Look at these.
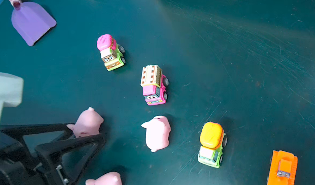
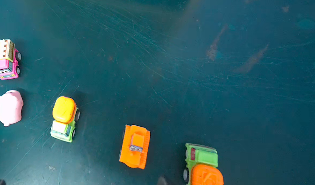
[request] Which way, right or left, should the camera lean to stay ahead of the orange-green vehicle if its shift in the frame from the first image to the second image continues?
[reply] Left.
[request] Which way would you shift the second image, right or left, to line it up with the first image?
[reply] Right.
